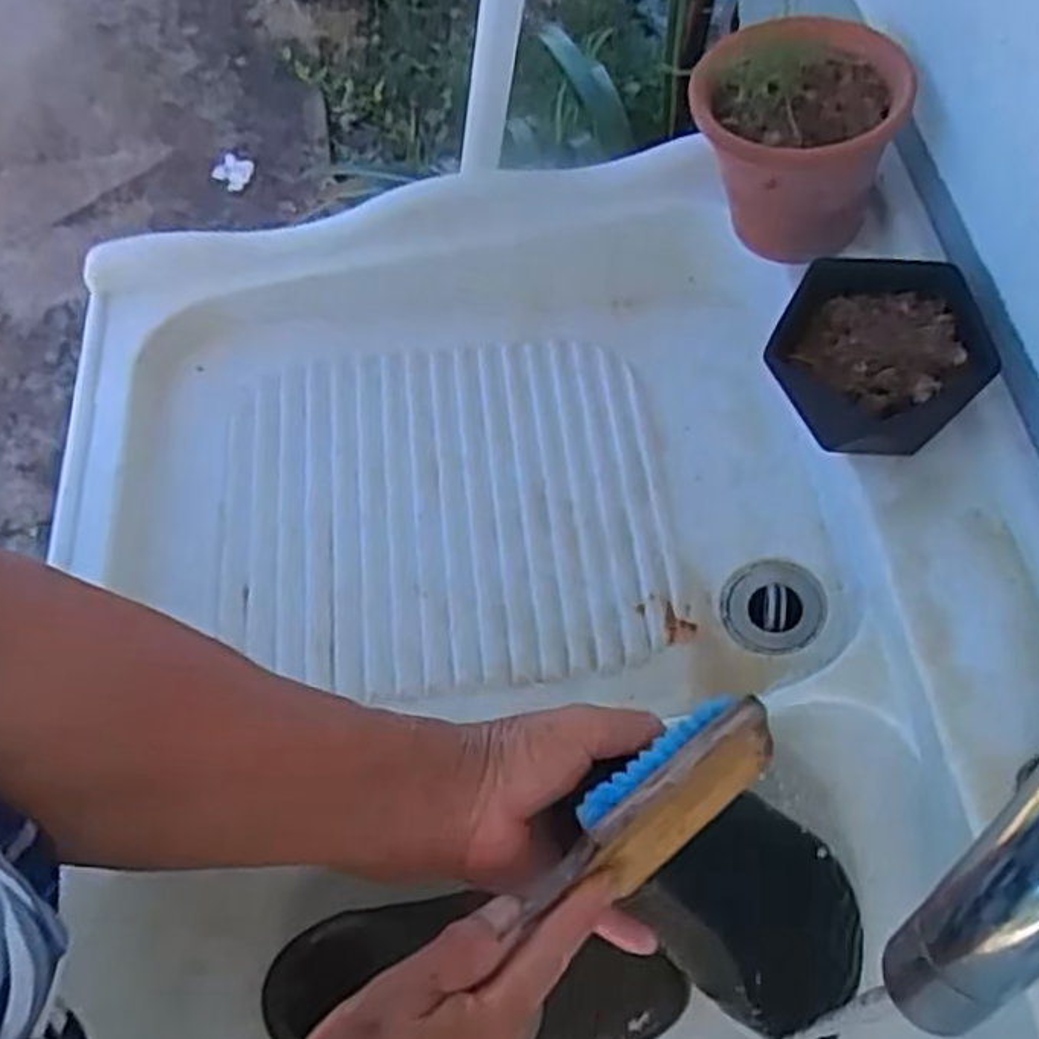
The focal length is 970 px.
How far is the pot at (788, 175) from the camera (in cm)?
61.5
